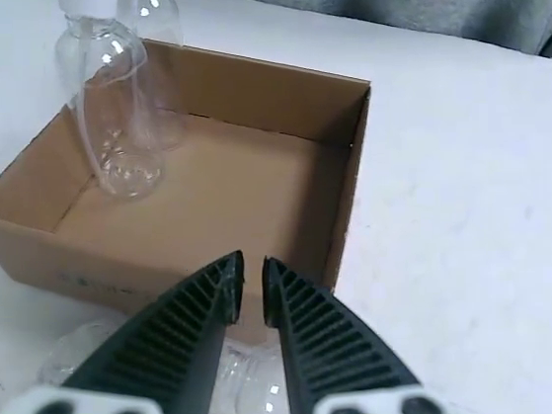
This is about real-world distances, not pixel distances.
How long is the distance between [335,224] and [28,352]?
6.78 inches

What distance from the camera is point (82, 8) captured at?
0.185 metres

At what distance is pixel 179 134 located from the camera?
30.3cm

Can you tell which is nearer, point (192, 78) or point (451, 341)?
point (451, 341)

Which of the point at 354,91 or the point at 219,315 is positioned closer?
the point at 219,315

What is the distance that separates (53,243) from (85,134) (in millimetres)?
73

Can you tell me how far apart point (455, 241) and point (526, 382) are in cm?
8.5

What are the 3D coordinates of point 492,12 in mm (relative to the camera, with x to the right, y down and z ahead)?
(190, -171, 393)

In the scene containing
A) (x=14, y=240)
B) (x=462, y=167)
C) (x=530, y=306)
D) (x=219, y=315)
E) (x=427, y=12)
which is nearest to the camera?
(x=219, y=315)

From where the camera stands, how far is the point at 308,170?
29.5 centimetres

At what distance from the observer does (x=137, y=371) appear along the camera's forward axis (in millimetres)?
87

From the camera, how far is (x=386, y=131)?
331 millimetres

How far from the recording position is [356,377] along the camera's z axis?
0.086 meters

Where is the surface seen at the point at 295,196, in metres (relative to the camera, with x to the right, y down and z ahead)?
(0.013, -0.007, 0.281)

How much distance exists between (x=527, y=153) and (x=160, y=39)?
0.266 meters

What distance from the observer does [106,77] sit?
0.212 m

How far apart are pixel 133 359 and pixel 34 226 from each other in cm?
17.2

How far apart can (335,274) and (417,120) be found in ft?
0.629

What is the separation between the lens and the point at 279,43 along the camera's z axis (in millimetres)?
399

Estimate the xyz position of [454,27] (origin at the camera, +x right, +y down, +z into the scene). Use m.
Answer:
(0.158, -0.159, 0.395)

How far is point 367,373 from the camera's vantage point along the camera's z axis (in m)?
0.087

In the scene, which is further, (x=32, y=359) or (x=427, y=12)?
(x=427, y=12)

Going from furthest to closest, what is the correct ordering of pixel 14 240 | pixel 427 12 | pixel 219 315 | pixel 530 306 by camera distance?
pixel 427 12, pixel 530 306, pixel 14 240, pixel 219 315
